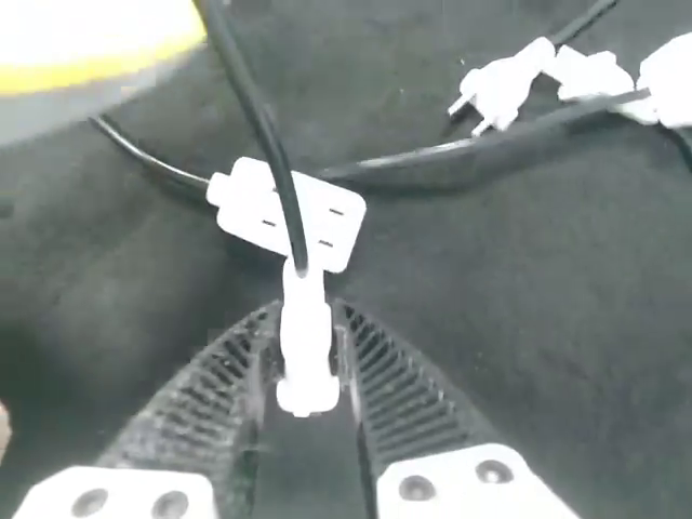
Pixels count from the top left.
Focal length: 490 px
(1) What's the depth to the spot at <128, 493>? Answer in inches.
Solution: 2.8 inches
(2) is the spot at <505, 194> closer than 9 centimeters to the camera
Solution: no
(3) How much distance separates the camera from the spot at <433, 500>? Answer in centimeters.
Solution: 7.3 centimeters
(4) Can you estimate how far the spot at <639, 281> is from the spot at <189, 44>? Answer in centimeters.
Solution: 18.9 centimeters
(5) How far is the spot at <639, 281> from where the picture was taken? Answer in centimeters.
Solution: 20.0 centimeters
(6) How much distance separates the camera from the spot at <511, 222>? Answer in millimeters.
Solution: 199 millimeters
